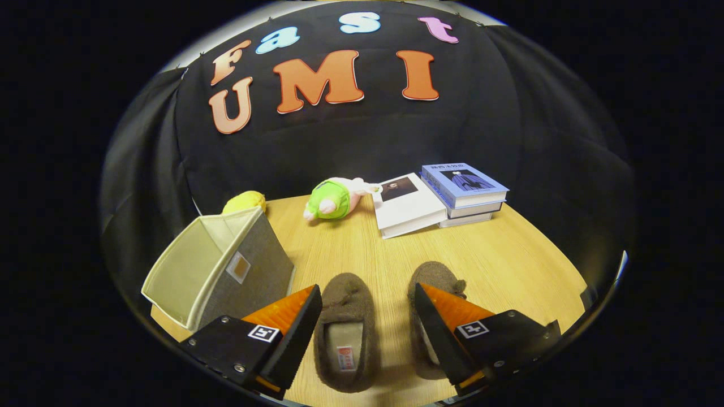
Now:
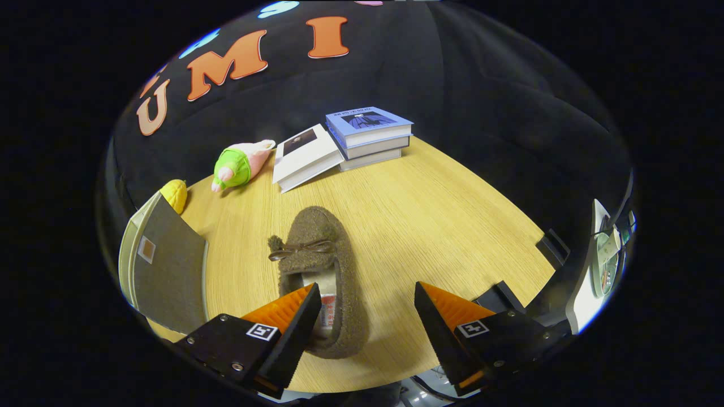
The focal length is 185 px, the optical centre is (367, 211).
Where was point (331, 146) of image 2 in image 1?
[436, 202]
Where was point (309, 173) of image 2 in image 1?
[413, 226]
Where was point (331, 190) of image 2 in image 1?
[433, 245]
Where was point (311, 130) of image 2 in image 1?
[406, 178]
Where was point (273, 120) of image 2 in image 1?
[365, 156]
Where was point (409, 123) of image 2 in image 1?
[505, 190]
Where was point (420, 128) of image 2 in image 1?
hidden
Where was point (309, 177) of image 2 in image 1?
[412, 229]
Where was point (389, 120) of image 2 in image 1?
[487, 184]
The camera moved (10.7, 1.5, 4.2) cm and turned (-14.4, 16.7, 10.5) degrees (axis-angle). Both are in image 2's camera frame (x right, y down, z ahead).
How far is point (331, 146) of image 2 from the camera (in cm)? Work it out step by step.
In image 1: (436, 202)
Lens distortion: too large to triangulate
Depth ~ 38.9 cm
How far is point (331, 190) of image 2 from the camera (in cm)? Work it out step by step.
In image 1: (433, 245)
Lens distortion: too large to triangulate
Depth ~ 37.6 cm
